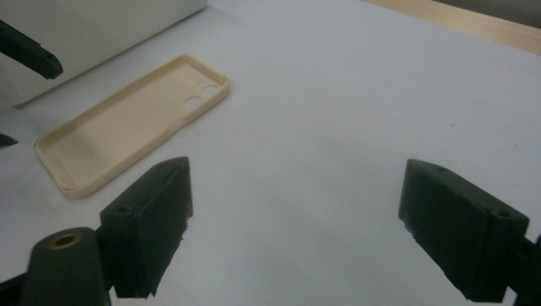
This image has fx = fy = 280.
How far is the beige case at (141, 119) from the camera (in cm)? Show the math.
Actual size: about 17.1 cm
Endpoints: (51, 174), (219, 73)
Size in the image = sqrt((219 - 51)^2 + (174 - 73)^2) = 196 px
Depth = focal length * actual size / size in the image = 280 * 17.1 / 196 = 24.4 cm
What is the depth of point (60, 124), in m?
0.253
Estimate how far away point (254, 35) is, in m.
0.331
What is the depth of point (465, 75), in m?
0.271
